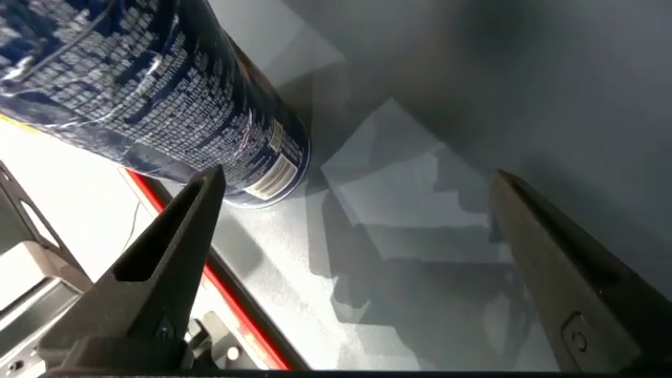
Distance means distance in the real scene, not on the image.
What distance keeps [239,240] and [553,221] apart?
16.5 centimetres

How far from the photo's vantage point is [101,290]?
74 millimetres

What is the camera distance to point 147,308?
7.2 centimetres

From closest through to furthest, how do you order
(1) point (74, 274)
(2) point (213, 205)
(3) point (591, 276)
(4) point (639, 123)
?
(3) point (591, 276), (2) point (213, 205), (4) point (639, 123), (1) point (74, 274)

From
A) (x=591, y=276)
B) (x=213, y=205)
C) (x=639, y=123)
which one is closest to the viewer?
(x=591, y=276)

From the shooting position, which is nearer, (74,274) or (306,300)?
(306,300)

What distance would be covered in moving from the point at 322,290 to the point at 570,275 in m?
0.130

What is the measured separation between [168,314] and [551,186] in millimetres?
161

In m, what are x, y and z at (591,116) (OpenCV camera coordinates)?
(0.119, -0.034, 0.157)

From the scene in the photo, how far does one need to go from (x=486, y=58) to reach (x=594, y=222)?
0.304ft

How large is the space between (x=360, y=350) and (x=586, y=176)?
5.37 inches

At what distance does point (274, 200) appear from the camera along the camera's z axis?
0.190m

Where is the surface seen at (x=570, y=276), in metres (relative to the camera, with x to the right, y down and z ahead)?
(0.056, 0.020, 0.081)

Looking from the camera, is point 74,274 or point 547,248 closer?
point 547,248

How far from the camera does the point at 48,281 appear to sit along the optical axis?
0.369 meters

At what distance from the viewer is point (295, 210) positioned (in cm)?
19.5

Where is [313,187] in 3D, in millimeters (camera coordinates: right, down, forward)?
(-12, -1, 192)

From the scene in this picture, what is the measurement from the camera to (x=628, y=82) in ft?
0.516

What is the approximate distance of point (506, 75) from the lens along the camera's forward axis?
17.0 cm

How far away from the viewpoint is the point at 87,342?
61mm

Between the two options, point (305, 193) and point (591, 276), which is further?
point (305, 193)

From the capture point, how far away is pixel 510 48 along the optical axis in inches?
6.76

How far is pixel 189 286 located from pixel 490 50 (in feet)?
0.573
